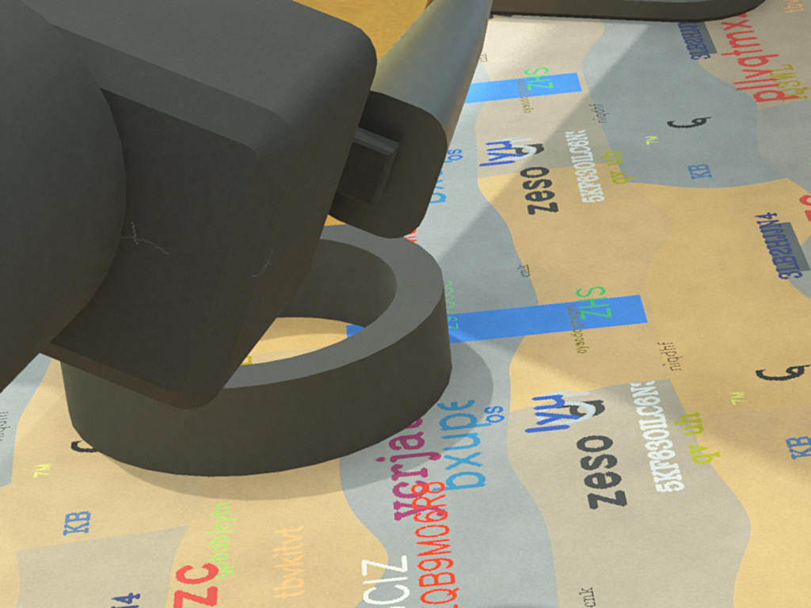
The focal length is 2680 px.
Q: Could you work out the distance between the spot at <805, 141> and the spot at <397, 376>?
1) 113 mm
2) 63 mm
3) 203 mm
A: 3)
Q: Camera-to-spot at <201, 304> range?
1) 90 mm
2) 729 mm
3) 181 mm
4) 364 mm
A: 4)
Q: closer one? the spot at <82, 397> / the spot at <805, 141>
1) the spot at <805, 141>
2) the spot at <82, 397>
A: 2)
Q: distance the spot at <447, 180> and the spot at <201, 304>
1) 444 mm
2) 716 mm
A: 1)
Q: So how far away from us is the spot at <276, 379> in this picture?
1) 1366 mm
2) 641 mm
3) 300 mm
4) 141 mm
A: 2)
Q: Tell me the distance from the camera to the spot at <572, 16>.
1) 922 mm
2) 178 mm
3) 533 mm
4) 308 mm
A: 1)
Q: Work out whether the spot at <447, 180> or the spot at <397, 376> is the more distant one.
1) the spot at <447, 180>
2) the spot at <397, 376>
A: 1)
